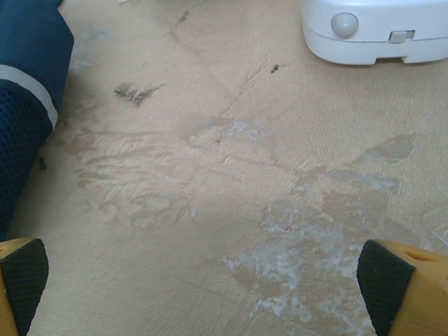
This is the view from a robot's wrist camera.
Q1. Before grasping the backpack at pixel x=7, y=37, what lateral and vertical alignment move is needed, in mm? A rough figure will do. Count right and down as positive.
A1. -108, -48

Q2. gripper pushed 200mm where it points... still short of the backpack at pixel x=7, y=37?
A2. no

